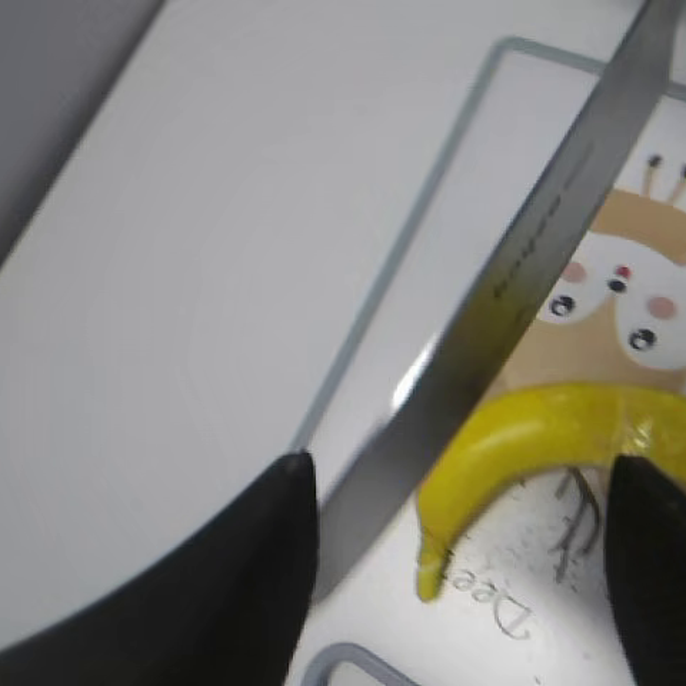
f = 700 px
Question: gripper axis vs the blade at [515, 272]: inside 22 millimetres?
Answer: nope

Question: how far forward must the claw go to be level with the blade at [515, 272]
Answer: 0.233 metres

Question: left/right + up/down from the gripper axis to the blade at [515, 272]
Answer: right 0.030 metres, down 0.025 metres

